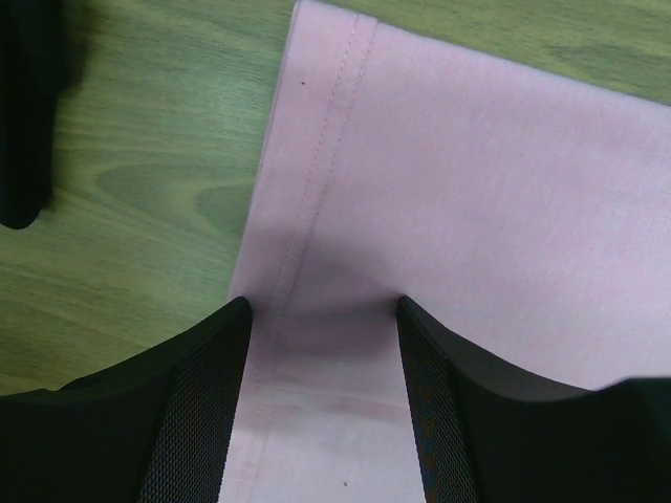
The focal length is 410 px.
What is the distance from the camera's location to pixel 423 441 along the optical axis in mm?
107

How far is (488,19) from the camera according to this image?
0.128 meters

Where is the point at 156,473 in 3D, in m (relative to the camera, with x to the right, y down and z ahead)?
(-0.033, 0.039, 0.074)

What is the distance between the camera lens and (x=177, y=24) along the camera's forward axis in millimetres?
131

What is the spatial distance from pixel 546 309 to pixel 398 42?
0.108 metres

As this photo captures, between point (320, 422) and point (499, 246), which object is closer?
point (499, 246)

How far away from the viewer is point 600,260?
14.7 cm

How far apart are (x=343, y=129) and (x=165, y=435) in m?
0.103

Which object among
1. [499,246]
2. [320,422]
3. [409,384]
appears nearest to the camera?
[409,384]

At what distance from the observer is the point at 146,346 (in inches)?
6.39

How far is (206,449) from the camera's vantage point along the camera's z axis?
0.327 feet

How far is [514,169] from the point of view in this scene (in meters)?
0.139

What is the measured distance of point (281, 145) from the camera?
5.42 inches

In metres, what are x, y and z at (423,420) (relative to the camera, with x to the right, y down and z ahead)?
(0.022, 0.042, 0.106)

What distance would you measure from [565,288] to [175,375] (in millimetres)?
135

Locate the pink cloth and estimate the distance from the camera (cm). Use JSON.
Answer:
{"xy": [440, 210], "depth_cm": 14.3}

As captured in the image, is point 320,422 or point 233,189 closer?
point 233,189

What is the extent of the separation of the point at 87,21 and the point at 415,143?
11.3 cm
